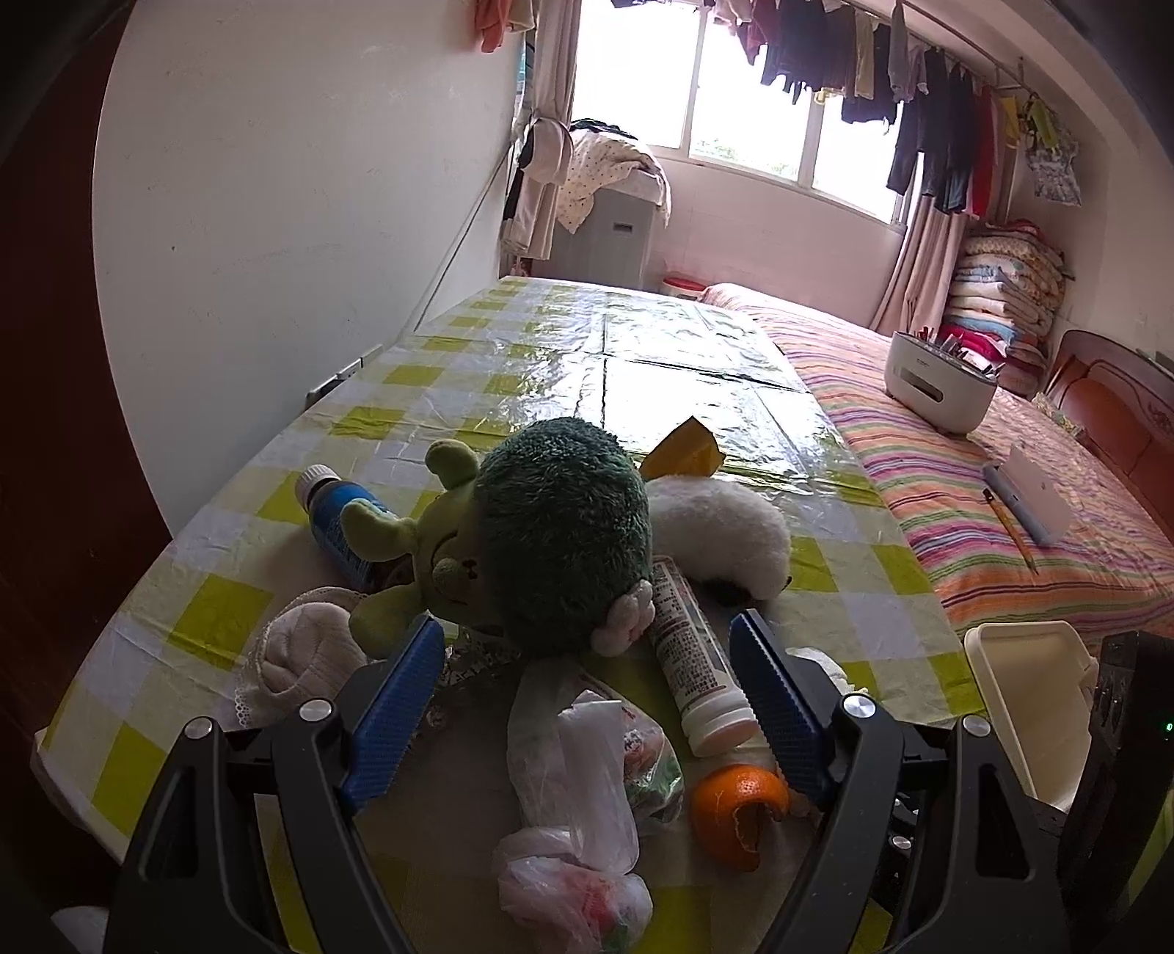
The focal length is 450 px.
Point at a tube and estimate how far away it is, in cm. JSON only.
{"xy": [693, 660], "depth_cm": 17.9}
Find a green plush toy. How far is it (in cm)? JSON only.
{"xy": [543, 529], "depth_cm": 14.5}
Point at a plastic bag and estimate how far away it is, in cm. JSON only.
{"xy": [580, 777], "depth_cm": 9.4}
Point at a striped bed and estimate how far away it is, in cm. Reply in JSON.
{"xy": [920, 504], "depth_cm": 38.1}
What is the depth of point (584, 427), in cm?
17.2
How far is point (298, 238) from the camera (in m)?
0.474
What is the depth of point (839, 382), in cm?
63.9
